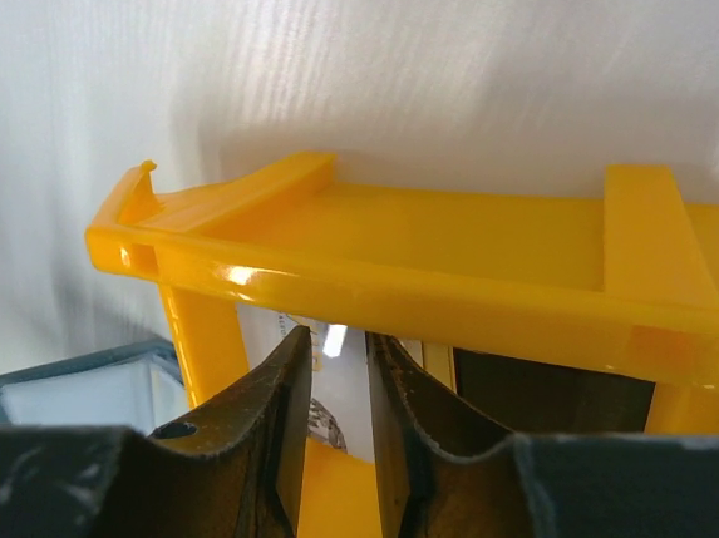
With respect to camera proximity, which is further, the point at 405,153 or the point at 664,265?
the point at 405,153

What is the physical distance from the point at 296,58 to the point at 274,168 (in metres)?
0.034

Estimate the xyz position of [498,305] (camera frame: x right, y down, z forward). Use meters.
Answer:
(0.021, 0.006, 0.075)

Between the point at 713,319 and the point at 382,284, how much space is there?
0.149ft

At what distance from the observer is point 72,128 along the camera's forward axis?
0.198 meters

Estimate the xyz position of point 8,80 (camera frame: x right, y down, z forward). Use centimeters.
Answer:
(-14.7, -7.9, 20.0)

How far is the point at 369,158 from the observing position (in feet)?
0.499

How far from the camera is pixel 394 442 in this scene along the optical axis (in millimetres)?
79

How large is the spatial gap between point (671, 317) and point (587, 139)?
7.3 centimetres

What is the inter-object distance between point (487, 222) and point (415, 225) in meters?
0.017

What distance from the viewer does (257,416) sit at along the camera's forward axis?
0.261 feet

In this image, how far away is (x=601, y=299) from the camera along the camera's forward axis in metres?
0.070

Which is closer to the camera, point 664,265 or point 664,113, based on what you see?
point 664,265

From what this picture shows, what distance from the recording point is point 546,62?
4.78 inches

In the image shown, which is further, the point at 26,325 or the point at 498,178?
the point at 26,325

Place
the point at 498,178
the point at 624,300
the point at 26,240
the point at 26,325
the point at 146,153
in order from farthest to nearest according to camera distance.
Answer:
the point at 26,325
the point at 26,240
the point at 146,153
the point at 498,178
the point at 624,300

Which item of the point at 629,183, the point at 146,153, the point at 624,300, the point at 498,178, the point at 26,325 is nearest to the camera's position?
the point at 624,300

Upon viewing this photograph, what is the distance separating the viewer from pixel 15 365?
316 mm

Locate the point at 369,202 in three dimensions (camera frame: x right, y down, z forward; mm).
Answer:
(3, -18, 136)

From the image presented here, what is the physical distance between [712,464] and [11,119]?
0.858 ft

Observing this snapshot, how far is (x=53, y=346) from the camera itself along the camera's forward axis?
0.285 m

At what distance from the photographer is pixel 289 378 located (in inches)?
4.05

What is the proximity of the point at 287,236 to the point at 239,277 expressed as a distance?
0.99 inches
